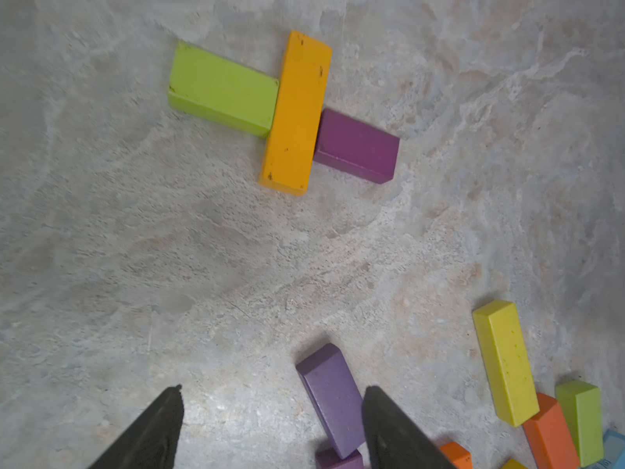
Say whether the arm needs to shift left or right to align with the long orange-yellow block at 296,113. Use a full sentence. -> The lateral correction needed for the long orange-yellow block at 296,113 is to the right.
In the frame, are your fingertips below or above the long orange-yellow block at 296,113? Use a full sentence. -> The fingertips appear below the long orange-yellow block at 296,113 in the frame.
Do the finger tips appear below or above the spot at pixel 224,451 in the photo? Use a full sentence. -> In the photo, the finger tips are above the spot at pixel 224,451.
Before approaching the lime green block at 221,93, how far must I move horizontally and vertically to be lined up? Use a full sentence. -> The end effector points straight at the lime green block at 221,93 after shifting 3.0 cm to the left and 9.3 cm up.
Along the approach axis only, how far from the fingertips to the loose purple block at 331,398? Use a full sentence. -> The forward offset of the loose purple block at 331,398 from the gripper's fingertips along the gripper's axis is 4.3 cm.
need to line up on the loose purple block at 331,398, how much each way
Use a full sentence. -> In the wrist camera view, aligning the jaws with the loose purple block at 331,398 takes a move of 3.6 cm to the right and 6.3 cm down.
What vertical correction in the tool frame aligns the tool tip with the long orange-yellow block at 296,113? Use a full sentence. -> Aligning the fingers with the long orange-yellow block at 296,113, as seen in the wrist camera, takes a vertical move of 8.4 cm up.
